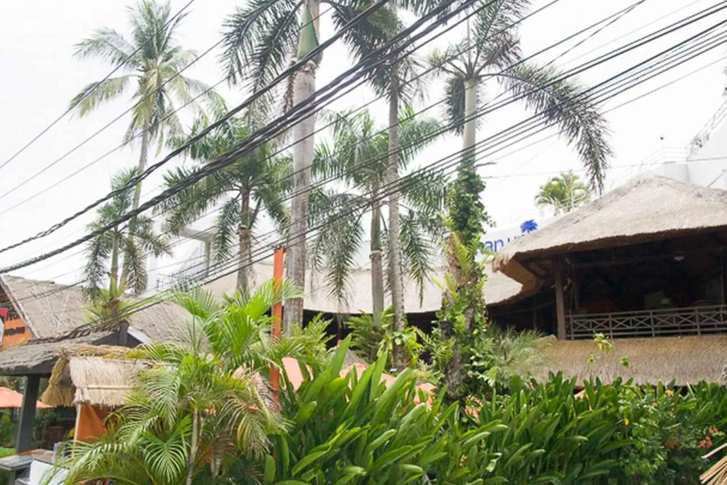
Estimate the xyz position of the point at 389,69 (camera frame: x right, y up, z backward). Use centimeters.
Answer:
(59, 390, -1405)

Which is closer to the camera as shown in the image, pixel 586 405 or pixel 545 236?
pixel 586 405

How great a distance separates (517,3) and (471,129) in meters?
2.76

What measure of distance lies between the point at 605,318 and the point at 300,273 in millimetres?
7864

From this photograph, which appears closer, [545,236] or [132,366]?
[132,366]

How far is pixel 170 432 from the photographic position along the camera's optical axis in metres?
4.41

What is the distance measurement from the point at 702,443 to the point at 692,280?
10439mm

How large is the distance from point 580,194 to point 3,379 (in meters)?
28.5

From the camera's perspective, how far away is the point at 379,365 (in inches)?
198

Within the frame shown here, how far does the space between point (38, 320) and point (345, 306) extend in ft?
32.6

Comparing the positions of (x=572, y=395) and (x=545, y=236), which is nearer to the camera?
(x=572, y=395)

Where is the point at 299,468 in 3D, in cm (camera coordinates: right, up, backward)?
(-48, -168, -444)

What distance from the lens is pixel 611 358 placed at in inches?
510

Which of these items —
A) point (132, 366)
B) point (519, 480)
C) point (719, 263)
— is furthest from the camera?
point (719, 263)

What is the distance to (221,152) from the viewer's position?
17.8 m

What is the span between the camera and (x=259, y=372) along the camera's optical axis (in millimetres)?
4822

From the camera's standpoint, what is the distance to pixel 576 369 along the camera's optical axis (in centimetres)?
1312

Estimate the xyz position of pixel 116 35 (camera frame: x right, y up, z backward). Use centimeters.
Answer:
(-868, 727, -2198)

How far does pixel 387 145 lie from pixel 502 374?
32.7ft

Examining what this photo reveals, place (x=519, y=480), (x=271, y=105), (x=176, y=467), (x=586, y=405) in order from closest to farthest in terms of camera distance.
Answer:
(x=176, y=467) < (x=519, y=480) < (x=586, y=405) < (x=271, y=105)

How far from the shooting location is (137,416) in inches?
181

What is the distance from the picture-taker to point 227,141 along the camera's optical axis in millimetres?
18263

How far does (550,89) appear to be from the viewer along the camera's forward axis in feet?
44.0
